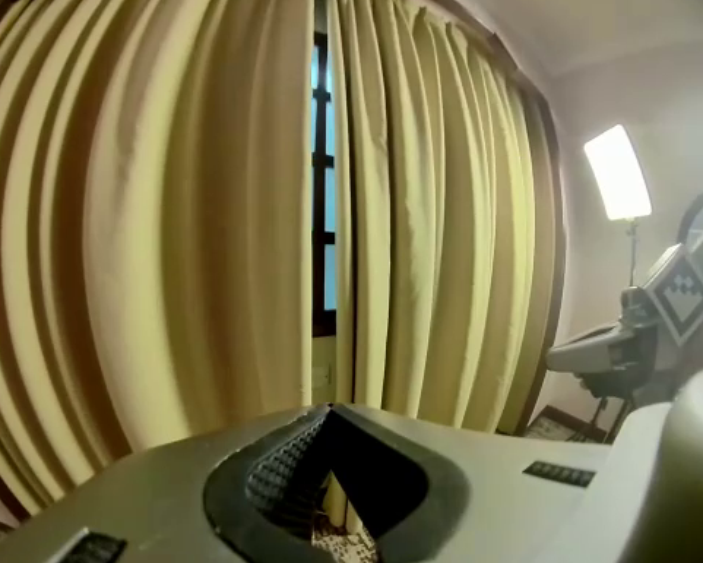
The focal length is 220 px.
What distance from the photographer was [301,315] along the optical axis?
0.42 meters

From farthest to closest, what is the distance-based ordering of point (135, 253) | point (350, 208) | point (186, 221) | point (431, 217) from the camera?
1. point (431, 217)
2. point (350, 208)
3. point (186, 221)
4. point (135, 253)

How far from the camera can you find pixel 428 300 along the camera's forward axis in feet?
2.16

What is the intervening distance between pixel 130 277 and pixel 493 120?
4.745 feet

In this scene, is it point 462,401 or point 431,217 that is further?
point 462,401

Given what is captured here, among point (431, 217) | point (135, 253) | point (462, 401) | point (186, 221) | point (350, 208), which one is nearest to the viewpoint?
point (135, 253)

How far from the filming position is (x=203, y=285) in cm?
41.0

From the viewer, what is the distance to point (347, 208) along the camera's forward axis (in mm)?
516

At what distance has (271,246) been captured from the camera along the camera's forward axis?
16.00 inches

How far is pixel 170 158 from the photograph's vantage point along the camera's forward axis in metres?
0.35

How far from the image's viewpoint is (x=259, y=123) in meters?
0.38

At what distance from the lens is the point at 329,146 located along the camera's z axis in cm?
68.4

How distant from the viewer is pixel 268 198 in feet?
1.30

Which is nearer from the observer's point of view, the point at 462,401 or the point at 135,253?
the point at 135,253

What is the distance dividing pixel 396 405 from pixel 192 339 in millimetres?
626

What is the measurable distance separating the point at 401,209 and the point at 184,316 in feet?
1.99

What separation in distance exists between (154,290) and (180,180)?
0.24 meters

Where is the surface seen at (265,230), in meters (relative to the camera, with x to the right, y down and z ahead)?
(-0.166, -0.101, 0.403)

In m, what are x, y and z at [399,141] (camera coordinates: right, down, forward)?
(0.144, -0.407, 0.581)

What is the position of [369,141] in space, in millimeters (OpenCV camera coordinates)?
(51, -373, 535)

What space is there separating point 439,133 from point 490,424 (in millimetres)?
1394

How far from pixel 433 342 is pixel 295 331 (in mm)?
567

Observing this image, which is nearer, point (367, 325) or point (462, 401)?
point (367, 325)
